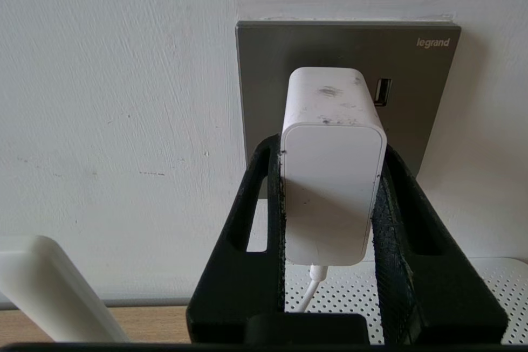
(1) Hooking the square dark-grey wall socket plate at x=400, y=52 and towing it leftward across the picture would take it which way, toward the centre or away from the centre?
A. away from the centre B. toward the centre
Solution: B
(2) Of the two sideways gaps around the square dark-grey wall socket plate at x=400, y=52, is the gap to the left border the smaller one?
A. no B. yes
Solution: A
